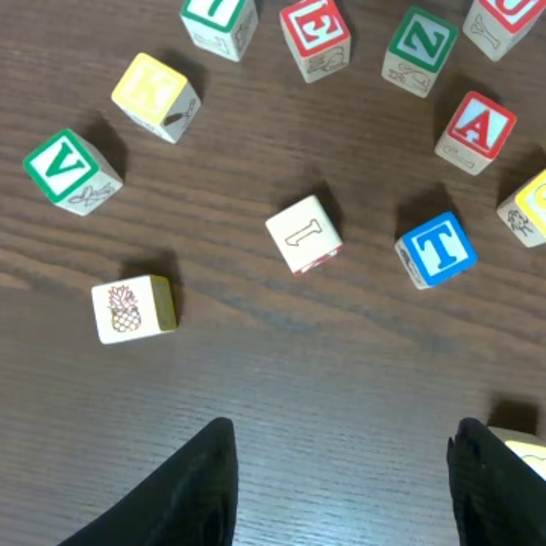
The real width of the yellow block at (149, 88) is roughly 29 mm.
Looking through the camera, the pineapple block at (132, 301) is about 247 mm away.
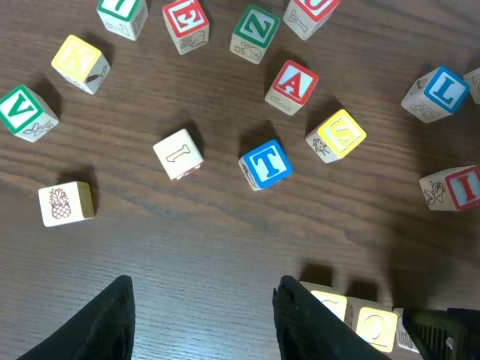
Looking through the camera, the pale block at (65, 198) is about 247 mm away.
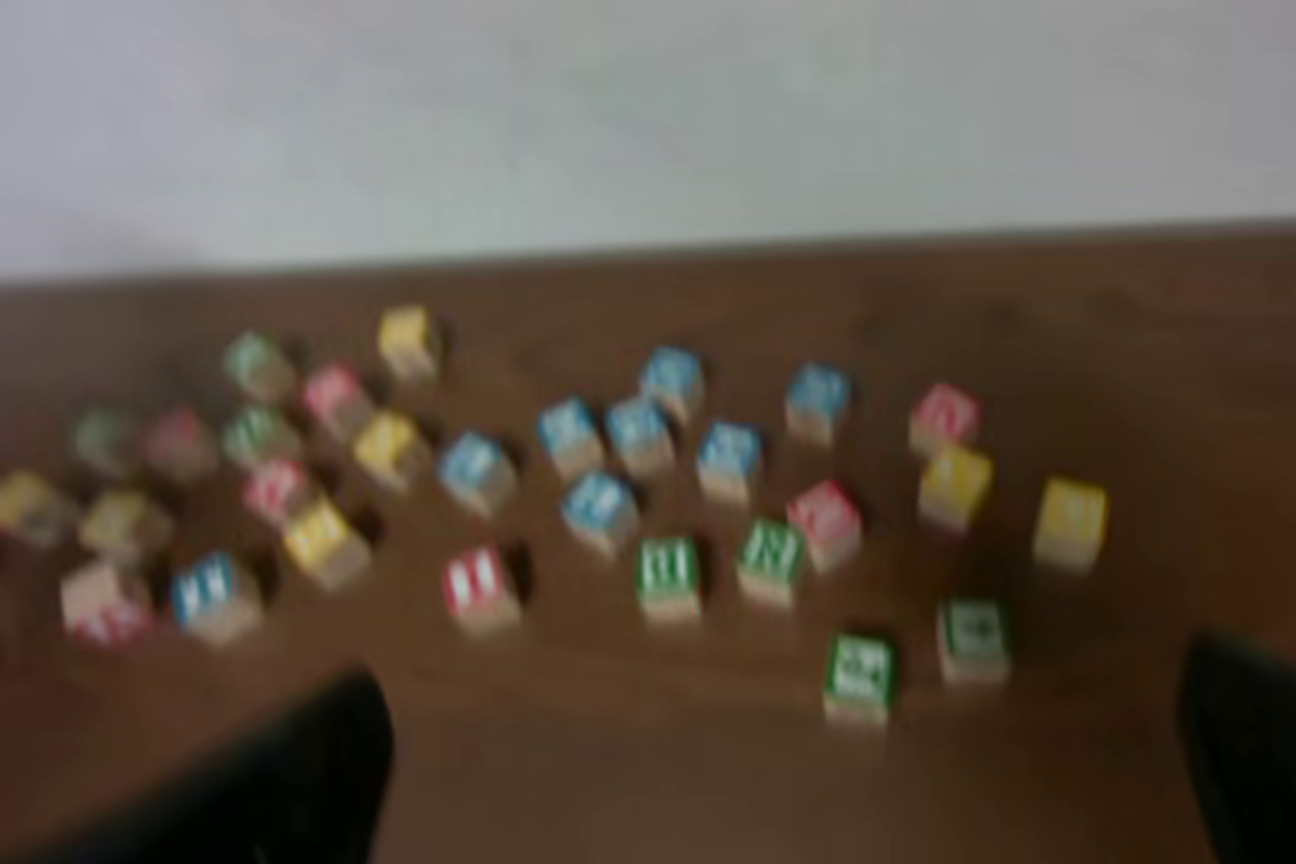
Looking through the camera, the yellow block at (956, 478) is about 426 mm away.
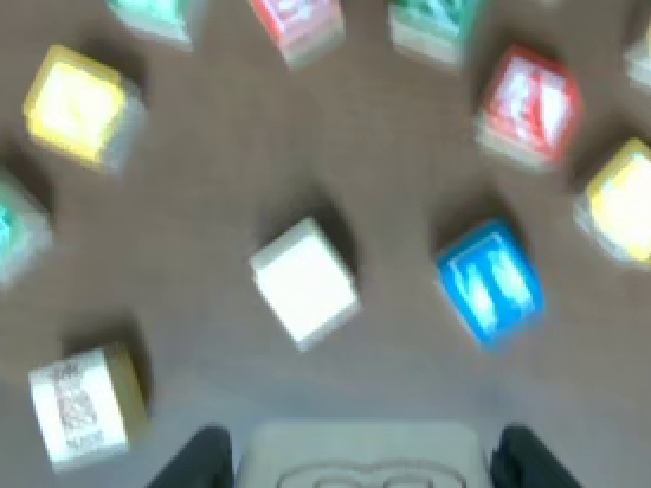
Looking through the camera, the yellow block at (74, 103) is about 295 mm away.
